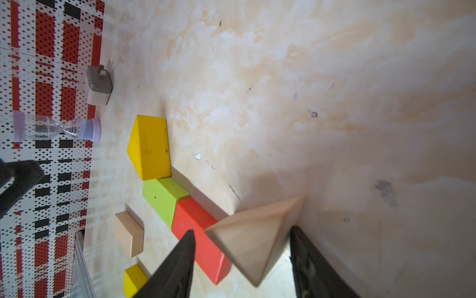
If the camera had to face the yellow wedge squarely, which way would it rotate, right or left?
left
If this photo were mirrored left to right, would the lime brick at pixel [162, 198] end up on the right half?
yes
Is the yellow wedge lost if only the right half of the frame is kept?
yes
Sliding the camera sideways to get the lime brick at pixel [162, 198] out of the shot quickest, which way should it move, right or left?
right
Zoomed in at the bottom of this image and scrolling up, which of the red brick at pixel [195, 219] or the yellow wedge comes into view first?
the red brick
